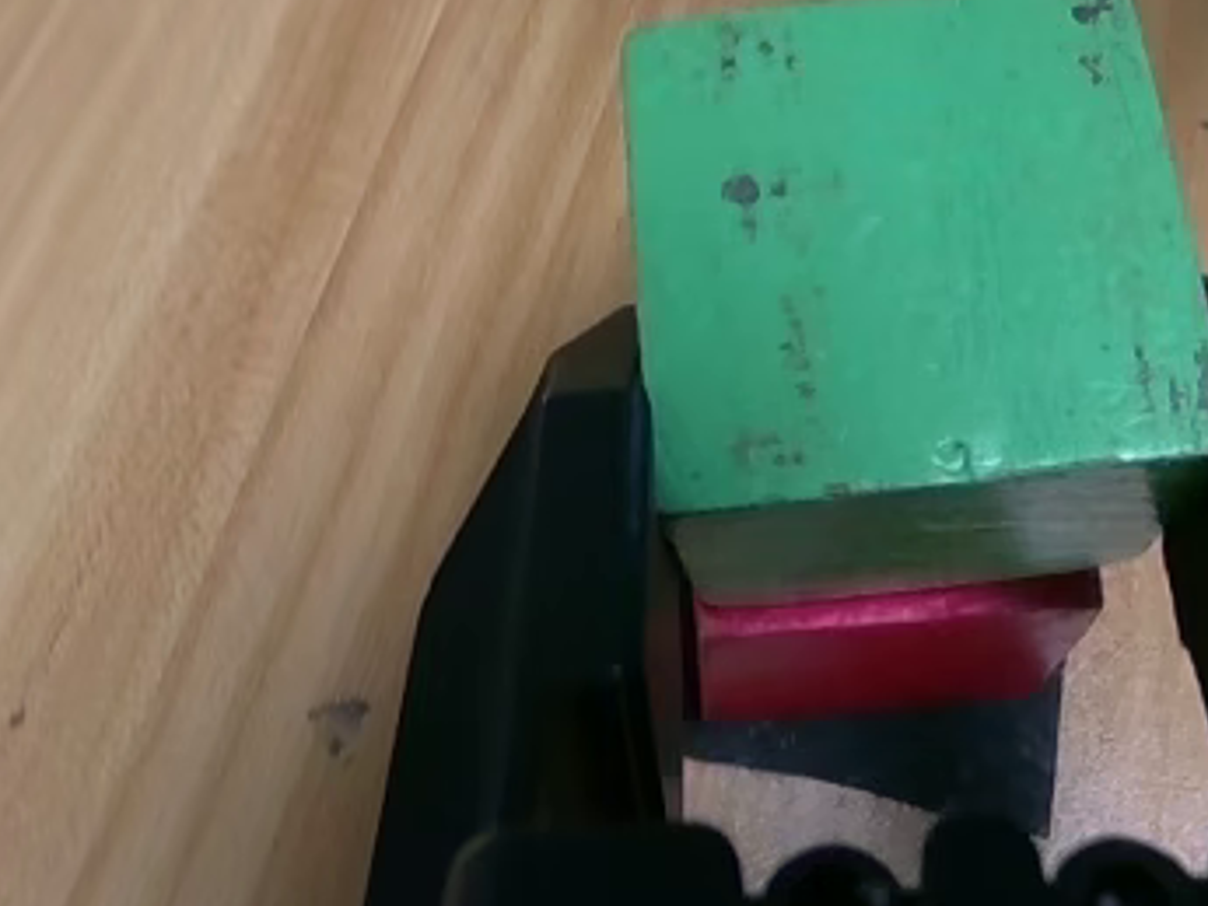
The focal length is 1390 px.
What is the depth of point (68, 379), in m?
0.182
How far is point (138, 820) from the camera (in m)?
0.155
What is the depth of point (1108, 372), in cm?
10.0
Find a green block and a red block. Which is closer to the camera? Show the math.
Green block: at (936, 362), depth ~ 10.2 cm
Red block: at (975, 641), depth ~ 13.5 cm
Compare the depths: 10.2 < 13.5
Closer: green block
